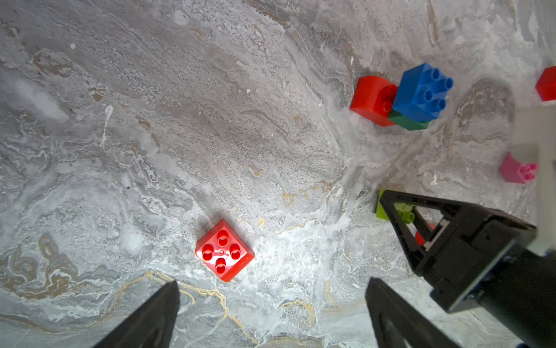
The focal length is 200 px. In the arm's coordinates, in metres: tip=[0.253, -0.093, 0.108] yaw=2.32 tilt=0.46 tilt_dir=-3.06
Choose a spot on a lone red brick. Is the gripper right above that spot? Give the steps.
Lone red brick: pixel (223, 250)
Spot straight below the gripper: (243, 223)
Offset right in the picture ≈ -0.019 m
Offset up in the picture ≈ -0.013 m
Picture right, in the arm's axes = (cos(yaw), sin(yaw)) = (cos(2.32), sin(2.32)) = (-0.681, 0.732)
Picture up, in the arm's axes = (-sin(yaw), cos(yaw)) = (-0.732, -0.681)
Move = offset right × picture right + offset up × picture up = -0.019 × (-0.681, 0.732) + (-0.013) × (-0.732, -0.681) = (0.022, -0.005) m
New position = tip + move = (0.253, -0.093) + (0.022, -0.005) = (0.275, -0.098) m
Distance to move = √(0.022² + (-0.005)²) = 0.023 m
Lined up (within 0.02 m)? 0.023 ≥ 0.02, so no
